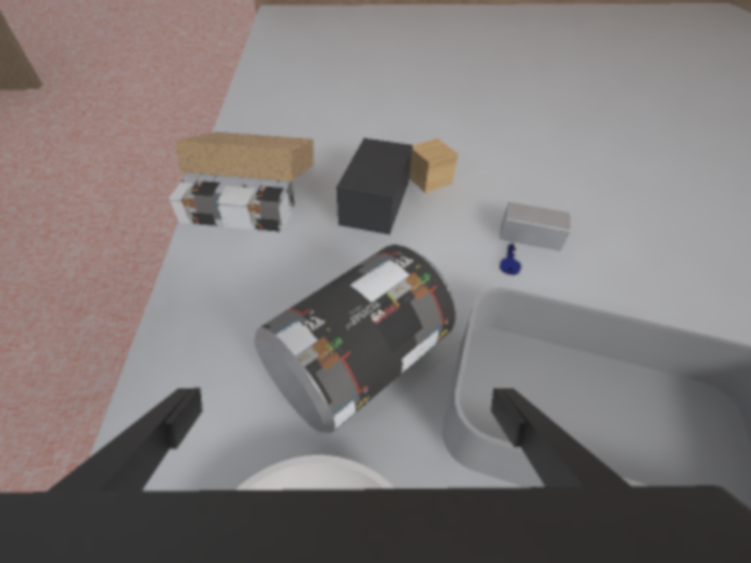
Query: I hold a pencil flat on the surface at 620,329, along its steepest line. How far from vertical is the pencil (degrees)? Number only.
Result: 0
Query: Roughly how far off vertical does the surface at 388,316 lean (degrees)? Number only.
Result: 57
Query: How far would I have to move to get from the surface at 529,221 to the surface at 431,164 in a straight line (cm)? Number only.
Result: 11.0
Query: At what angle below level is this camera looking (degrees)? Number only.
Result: 47
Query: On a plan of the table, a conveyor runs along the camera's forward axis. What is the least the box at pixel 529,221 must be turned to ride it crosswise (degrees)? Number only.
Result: 16
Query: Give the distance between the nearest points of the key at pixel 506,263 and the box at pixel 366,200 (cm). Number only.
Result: 10.0
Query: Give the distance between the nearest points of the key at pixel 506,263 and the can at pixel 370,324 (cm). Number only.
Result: 9.6
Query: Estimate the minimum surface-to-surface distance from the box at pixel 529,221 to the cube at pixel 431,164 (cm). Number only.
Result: 7.4
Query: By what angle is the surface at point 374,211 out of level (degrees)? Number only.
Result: 90
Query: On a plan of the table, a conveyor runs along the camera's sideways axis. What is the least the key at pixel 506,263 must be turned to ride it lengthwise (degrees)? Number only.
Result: 65
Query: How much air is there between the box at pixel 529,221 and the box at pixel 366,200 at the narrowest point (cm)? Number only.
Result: 9.8
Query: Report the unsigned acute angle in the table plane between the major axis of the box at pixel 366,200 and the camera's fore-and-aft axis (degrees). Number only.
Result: 13
